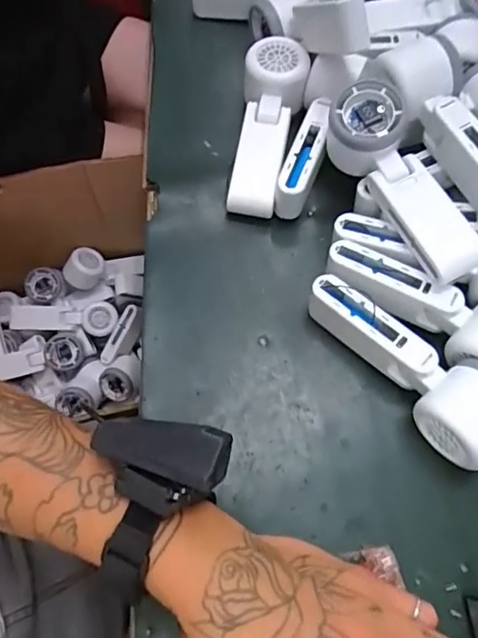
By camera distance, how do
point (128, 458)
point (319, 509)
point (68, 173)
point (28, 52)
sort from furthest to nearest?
point (68, 173), point (28, 52), point (319, 509), point (128, 458)

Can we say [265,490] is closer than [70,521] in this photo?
No

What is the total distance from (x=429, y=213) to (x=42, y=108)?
1.590 feet

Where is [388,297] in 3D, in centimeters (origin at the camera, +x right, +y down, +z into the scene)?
(11.3, -1.7, 39.8)

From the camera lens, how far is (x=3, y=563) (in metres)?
0.467

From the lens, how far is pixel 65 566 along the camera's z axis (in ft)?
1.609

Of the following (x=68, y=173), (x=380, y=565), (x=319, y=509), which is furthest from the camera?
(x=68, y=173)

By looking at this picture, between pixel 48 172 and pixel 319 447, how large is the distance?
0.534m

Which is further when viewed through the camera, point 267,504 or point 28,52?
point 28,52

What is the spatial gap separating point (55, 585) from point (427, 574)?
1.071 feet

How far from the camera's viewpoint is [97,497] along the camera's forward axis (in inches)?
11.53

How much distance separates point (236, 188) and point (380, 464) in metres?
0.244

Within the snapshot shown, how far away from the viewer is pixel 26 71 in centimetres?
58.1

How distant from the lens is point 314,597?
268 mm

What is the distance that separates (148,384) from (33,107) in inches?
16.55

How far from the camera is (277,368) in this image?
0.405m

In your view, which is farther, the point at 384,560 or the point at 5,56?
the point at 5,56

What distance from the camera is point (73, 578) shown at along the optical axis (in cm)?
48.5

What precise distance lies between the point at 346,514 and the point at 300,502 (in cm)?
3.3

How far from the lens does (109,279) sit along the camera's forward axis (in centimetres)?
89.3

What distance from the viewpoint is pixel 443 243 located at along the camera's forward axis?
406 mm

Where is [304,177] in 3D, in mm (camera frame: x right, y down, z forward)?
(52, -112, 417)

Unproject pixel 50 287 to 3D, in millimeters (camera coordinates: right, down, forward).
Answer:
(-307, -51, 872)
